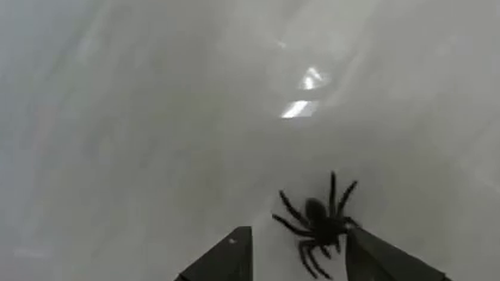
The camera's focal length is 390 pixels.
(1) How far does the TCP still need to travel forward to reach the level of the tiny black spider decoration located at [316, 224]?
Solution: 1.9 cm
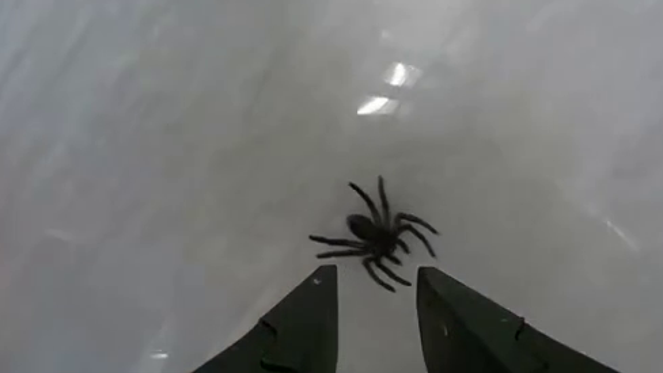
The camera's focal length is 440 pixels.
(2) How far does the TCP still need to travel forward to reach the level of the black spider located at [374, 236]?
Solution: 2.3 cm
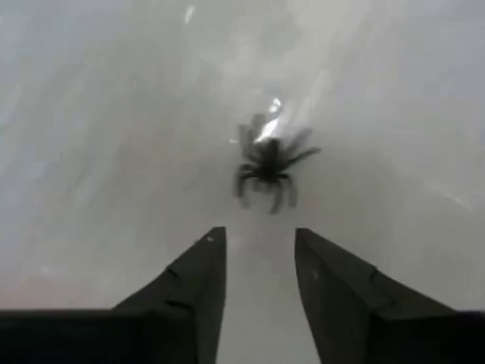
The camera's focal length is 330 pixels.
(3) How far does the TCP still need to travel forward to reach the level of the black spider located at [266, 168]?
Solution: 2.1 cm
